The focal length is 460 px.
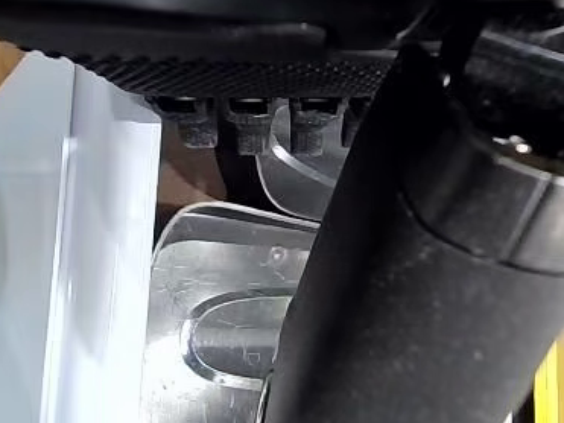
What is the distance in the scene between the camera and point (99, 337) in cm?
18.6

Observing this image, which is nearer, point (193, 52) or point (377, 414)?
point (193, 52)

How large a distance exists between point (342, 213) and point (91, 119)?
12.4 cm

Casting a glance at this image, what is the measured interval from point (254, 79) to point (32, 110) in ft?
0.488

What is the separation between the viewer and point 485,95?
6.5cm

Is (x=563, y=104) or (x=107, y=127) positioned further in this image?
(x=107, y=127)

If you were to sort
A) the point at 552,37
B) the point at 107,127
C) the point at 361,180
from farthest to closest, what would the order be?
the point at 107,127 > the point at 361,180 > the point at 552,37

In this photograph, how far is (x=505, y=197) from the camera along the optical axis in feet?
0.209

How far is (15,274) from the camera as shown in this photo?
21.7 cm

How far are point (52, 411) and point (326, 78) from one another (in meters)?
0.170

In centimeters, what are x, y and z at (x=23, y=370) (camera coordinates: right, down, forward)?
(-10.6, 6.5, 19.8)

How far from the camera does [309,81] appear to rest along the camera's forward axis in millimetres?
90

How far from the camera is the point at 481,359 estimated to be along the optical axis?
0.083m

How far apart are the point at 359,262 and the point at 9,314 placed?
0.200 metres

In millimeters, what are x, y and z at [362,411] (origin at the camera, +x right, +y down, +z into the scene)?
(16, 40, 96)

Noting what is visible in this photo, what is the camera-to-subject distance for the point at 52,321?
0.188 meters

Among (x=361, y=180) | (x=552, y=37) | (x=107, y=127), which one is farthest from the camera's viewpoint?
(x=107, y=127)

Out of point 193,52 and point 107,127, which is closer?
point 193,52

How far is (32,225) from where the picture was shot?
0.660 ft

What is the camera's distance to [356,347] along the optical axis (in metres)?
0.091

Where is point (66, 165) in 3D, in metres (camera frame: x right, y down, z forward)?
(-0.082, -0.018, 0.176)

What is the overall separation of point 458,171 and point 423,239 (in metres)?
0.014

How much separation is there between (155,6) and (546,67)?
5.5cm
